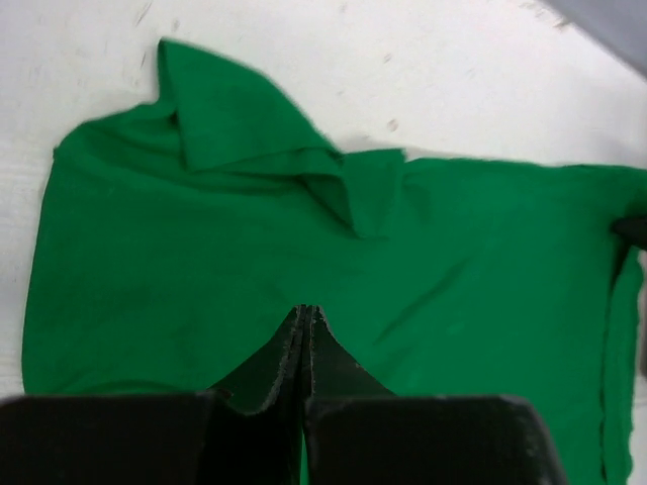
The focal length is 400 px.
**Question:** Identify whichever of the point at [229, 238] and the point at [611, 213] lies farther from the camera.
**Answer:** point at [611, 213]

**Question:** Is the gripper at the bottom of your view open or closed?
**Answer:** It looks closed, with its two fingers together.

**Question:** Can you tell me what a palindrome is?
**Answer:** A palindrome is a word or phrase that reads the same forwards and backwards, such as 'level'.

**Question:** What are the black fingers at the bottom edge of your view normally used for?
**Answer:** Grasping and holding objects

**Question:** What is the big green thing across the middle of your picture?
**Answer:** A piece of green fabric

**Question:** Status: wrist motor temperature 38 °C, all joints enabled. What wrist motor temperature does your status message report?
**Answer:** The wrist motor temperature is 38 °C.

